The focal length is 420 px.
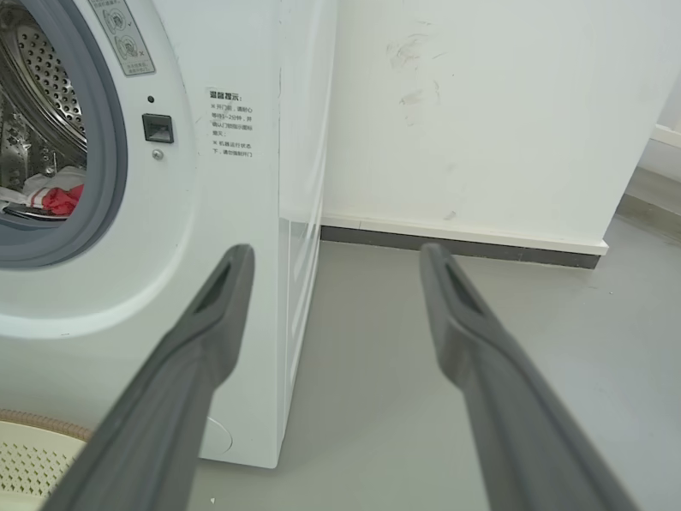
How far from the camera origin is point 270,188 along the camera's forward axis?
33.0cm

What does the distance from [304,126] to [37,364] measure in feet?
1.371

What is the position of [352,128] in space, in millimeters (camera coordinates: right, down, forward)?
(25, -282, 921)

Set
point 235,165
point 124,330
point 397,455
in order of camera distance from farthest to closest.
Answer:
point 397,455 → point 124,330 → point 235,165

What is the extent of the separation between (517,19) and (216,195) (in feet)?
2.367

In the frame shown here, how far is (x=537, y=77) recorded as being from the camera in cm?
81.8

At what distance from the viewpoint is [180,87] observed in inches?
12.03

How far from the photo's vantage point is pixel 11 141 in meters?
0.674

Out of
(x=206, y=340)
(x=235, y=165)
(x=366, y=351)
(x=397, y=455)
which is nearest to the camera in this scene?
(x=206, y=340)

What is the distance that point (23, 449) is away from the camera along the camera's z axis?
19.38 inches

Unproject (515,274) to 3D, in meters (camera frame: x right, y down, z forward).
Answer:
(0.420, 0.045, 1.033)

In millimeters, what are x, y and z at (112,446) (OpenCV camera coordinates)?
(-34, 28, 63)

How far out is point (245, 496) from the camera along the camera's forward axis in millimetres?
578

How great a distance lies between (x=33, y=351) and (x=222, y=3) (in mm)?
444

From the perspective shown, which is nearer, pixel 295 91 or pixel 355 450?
pixel 295 91

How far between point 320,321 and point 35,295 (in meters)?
0.510

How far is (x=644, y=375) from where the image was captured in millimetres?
806

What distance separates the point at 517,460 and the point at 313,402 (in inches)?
26.75

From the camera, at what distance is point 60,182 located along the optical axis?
64.5 cm

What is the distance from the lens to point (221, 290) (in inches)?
3.84

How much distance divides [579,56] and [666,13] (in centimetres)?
15.4

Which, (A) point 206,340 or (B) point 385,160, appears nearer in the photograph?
(A) point 206,340

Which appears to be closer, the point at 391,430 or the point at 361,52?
the point at 391,430
